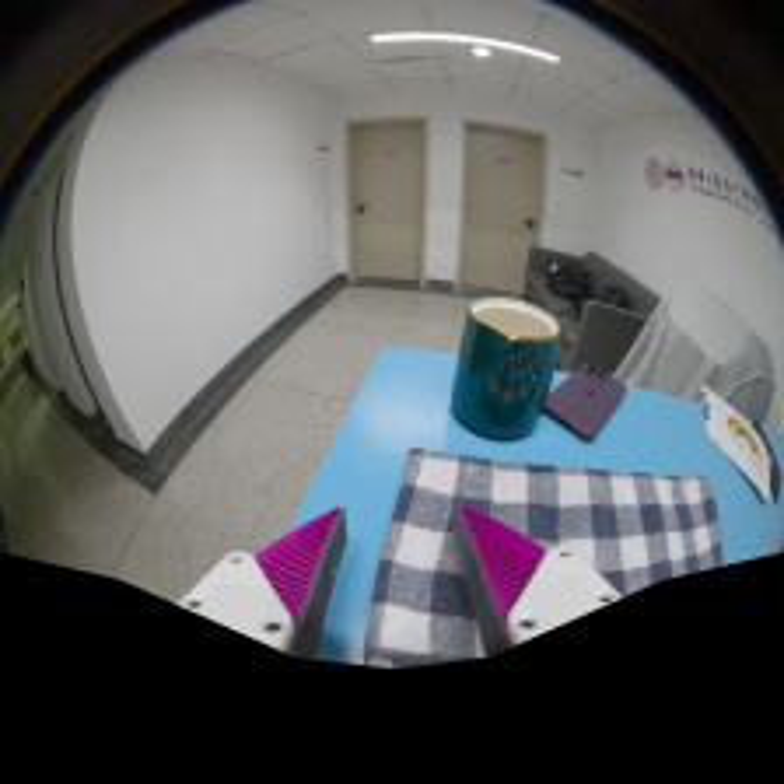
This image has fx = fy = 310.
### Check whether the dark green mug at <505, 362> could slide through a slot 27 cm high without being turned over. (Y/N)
Y.

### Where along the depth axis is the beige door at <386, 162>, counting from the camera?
283.1 cm.

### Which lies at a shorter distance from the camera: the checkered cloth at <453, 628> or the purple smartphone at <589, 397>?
The checkered cloth.

